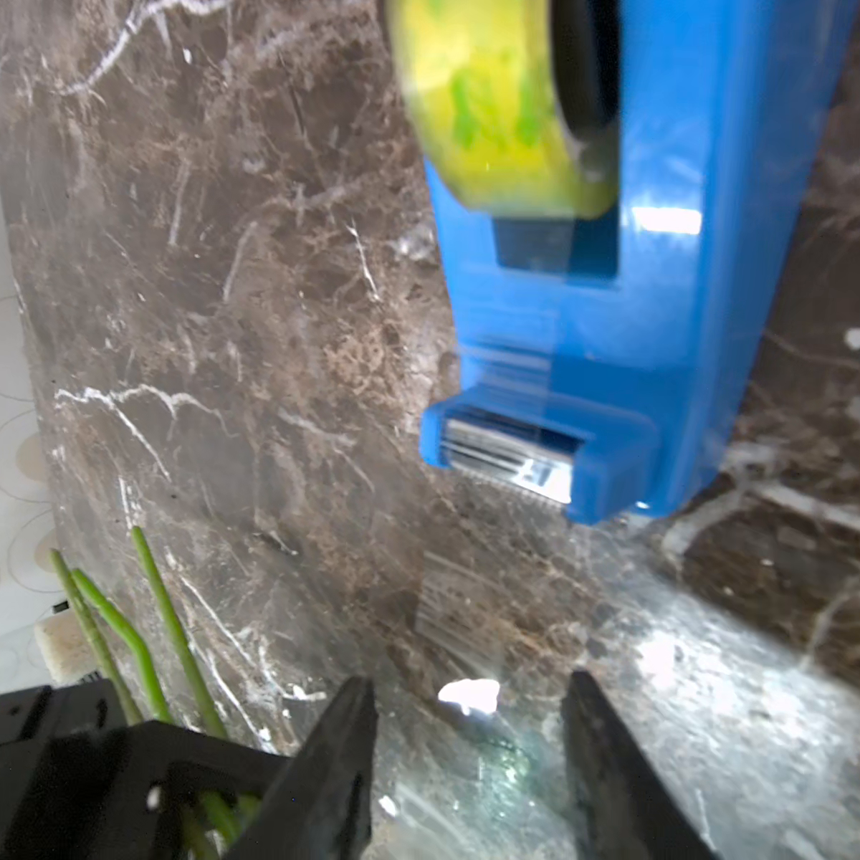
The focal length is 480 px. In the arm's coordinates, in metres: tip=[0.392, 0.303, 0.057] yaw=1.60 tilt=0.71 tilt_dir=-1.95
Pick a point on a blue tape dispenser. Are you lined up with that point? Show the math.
Blue tape dispenser: at (676, 298)
Where the gripper would land if lowered vertically: (570, 605)
Offset right in the image ≈ 0.030 m
Offset up in the image ≈ 0.072 m
Image right, in the arm's axes = (cos(yaw), sin(yaw)) = (cos(1.60), sin(1.60)) = (-0.029, 1.000)
Image up, in the arm's axes = (-sin(yaw), cos(yaw)) = (-1.000, -0.029)
Move = offset right · image right + offset up · image up = 0.030 · (-0.029, 1.000) + 0.072 · (-1.000, -0.029) = (-0.073, 0.028) m
New position = tip + move = (0.392, 0.303) + (-0.073, 0.028) = (0.319, 0.331) m
Distance to move = √((-0.073)² + 0.028²) = 0.078 m
Lined up (within 0.02 m)? 0.078 ≥ 0.02, so no
